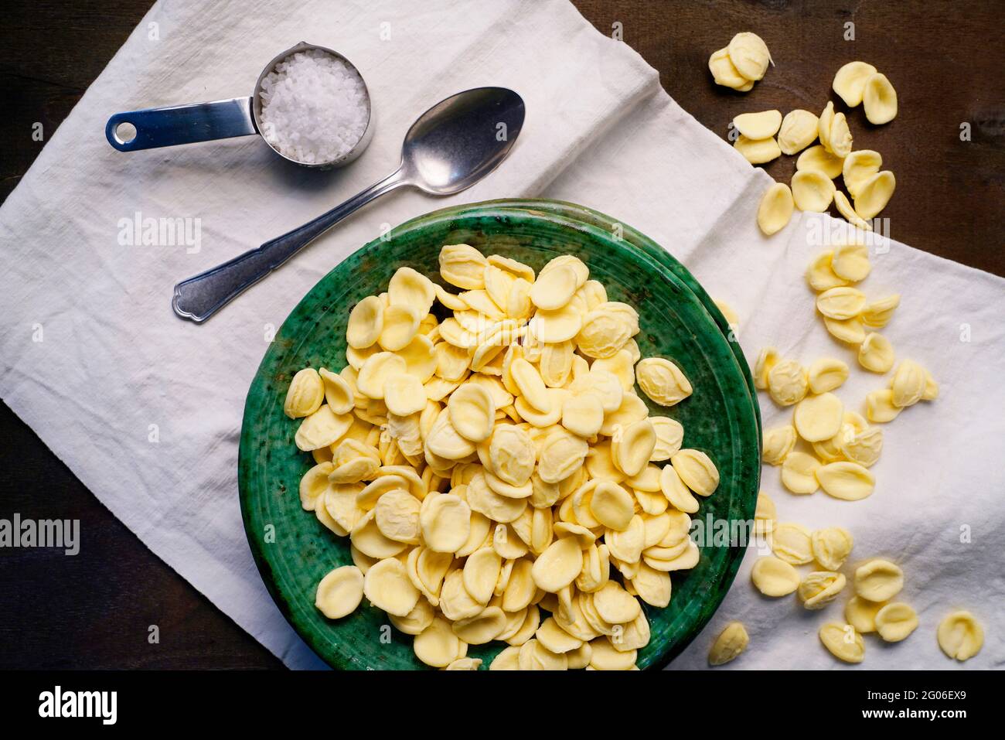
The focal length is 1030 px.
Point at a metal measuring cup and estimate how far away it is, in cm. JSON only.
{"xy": [219, 120], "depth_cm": 44.3}
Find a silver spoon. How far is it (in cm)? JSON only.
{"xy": [424, 166], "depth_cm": 45.0}
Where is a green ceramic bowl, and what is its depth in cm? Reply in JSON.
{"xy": [528, 243], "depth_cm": 40.4}
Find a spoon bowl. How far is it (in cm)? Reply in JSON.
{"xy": [461, 139], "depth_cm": 44.9}
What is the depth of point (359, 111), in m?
0.45
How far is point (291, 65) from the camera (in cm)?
44.6
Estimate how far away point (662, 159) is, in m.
0.46
